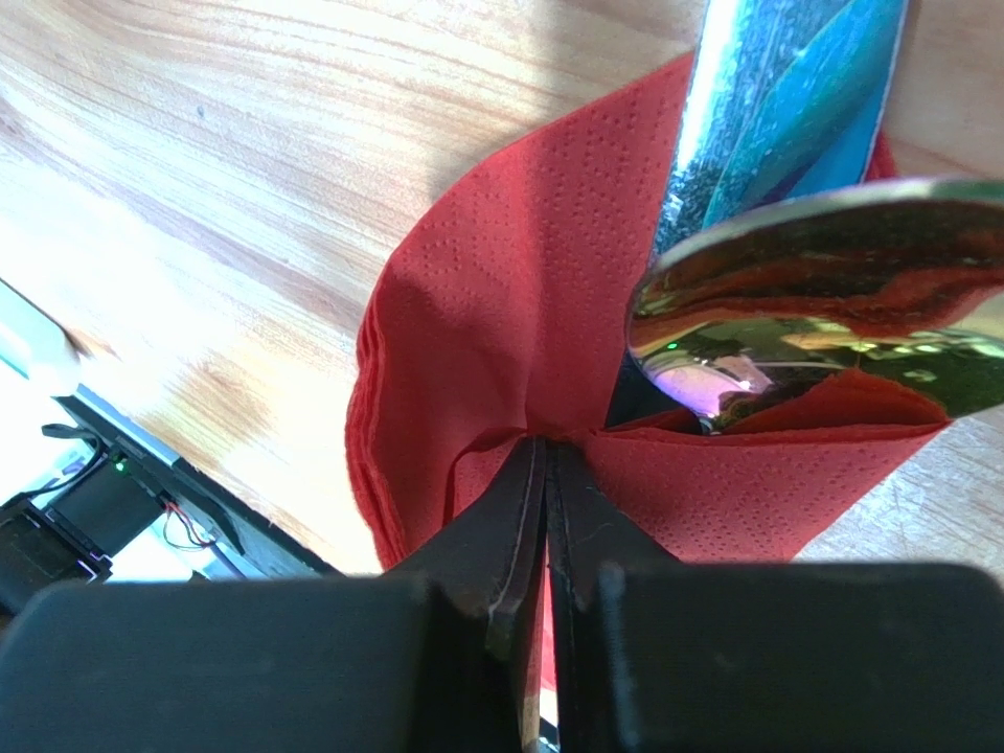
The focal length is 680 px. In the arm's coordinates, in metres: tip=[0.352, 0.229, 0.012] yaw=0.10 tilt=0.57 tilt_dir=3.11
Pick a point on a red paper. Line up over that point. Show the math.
Red paper: pixel (493, 331)
Spot straight below the gripper: (556, 443)
Error right in the picture: about -0.006 m
Error up in the picture: about 0.040 m
Picture right, in the arm's axes = (cos(yaw), sin(yaw)) = (cos(0.10), sin(0.10)) = (0.995, 0.100)
Picture up, in the arm's axes = (-sin(yaw), cos(yaw)) = (-0.100, 0.995)
Move = error right * picture right + error up * picture up = -0.006 * (0.995, 0.100) + 0.040 * (-0.100, 0.995) = (-0.010, 0.039) m
New position = tip + move = (0.352, 0.229) + (-0.010, 0.039) = (0.342, 0.268) m
Distance to move = sqrt((-0.010)^2 + 0.039^2) = 0.040 m
Lined up before moving (within 0.02 m)? 0.040 >= 0.02, so no
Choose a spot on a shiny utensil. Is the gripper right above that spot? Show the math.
Shiny utensil: pixel (972, 289)
Spot straight below the gripper: (556, 443)
Error right in the picture: about 0.058 m
Error up in the picture: about 0.075 m
Picture right, in the arm's axes = (cos(yaw), sin(yaw)) = (cos(0.10), sin(0.10)) = (0.995, 0.100)
Picture up, in the arm's axes = (-sin(yaw), cos(yaw)) = (-0.100, 0.995)
Move = error right * picture right + error up * picture up = 0.058 * (0.995, 0.100) + 0.075 * (-0.100, 0.995) = (0.050, 0.080) m
New position = tip + move = (0.352, 0.229) + (0.050, 0.080) = (0.402, 0.309) m
Distance to move = sqrt(0.050^2 + 0.080^2) = 0.094 m
Lined up (within 0.02 m)? 0.094 >= 0.02, so no
